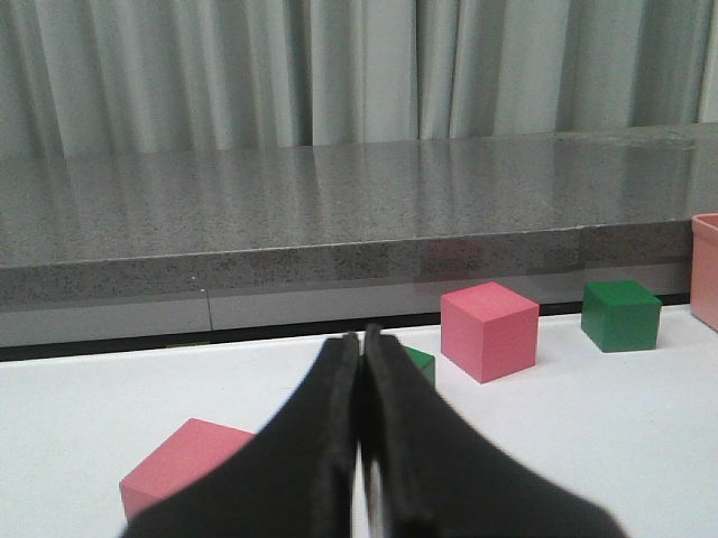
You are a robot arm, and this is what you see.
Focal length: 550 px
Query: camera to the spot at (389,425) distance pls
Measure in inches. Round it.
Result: Estimated at 3 inches.
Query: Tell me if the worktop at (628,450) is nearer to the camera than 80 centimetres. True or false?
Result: True
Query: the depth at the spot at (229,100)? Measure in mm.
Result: Close to 1072 millimetres.
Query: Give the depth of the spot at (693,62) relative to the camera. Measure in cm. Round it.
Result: Depth: 113 centimetres.
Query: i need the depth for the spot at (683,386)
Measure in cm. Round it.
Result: Estimated at 45 centimetres.
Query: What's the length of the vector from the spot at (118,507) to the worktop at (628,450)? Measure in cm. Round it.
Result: It comes to 34 centimetres.
